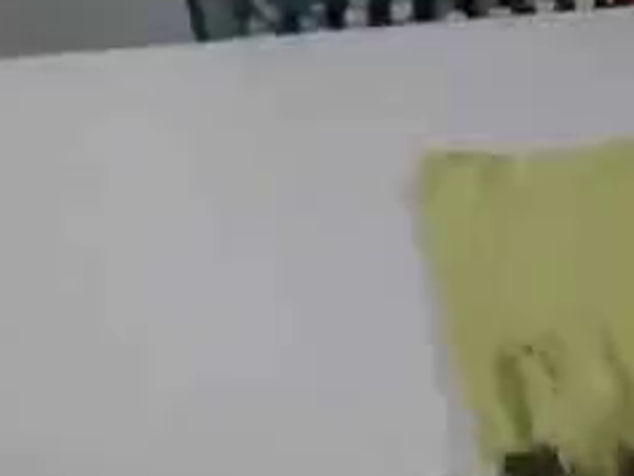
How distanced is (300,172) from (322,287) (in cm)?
11.6

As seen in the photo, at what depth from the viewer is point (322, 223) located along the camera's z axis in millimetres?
439

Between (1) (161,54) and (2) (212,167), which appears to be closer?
(2) (212,167)

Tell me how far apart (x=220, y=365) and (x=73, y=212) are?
16.8 centimetres

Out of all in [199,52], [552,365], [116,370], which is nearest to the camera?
[552,365]

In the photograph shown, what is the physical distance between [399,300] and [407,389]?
0.191 feet

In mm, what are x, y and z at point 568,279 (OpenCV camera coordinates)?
(103, 17, 354)

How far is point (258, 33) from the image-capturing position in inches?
57.93

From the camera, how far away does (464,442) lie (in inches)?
11.49

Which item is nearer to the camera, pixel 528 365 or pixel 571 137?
pixel 528 365

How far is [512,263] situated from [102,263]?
188mm

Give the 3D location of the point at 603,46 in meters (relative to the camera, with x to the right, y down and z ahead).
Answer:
(0.198, -0.134, 0.592)

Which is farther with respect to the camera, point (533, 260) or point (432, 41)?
point (432, 41)

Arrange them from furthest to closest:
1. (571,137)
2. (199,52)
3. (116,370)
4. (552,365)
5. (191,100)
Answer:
(199,52), (191,100), (571,137), (116,370), (552,365)

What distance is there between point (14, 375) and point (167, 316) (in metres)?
0.059

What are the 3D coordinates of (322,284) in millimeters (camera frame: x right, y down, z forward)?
(4, 20, 392)

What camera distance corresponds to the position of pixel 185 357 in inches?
14.29

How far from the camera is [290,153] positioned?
1.681 ft

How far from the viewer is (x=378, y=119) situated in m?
0.537

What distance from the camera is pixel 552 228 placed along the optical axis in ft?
1.276

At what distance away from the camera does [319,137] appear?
0.525m

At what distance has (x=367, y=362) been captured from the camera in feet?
1.113

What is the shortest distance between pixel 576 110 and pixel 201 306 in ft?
0.827
